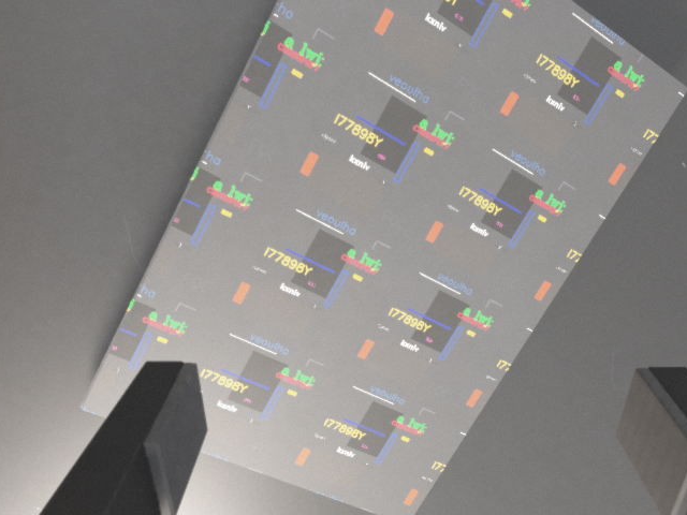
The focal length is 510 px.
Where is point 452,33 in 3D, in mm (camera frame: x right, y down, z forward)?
(37, -77, 175)

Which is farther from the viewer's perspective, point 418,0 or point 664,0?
point 664,0

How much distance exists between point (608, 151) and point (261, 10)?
0.138 metres

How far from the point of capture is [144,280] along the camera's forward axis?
0.604 feet

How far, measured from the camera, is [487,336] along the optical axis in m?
0.208

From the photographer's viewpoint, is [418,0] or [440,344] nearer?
[418,0]

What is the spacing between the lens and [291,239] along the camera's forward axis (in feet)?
0.614

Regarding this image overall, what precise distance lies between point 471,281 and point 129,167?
0.134 meters

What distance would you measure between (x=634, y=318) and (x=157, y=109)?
217 mm

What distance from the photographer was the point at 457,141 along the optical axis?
185 mm

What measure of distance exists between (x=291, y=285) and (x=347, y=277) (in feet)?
0.069

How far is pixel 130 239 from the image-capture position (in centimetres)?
19.1

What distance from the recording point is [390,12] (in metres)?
0.171

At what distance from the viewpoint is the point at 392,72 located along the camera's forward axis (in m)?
0.176

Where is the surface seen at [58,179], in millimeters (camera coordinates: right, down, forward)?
(-100, -27, 183)

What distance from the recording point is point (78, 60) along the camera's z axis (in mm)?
174
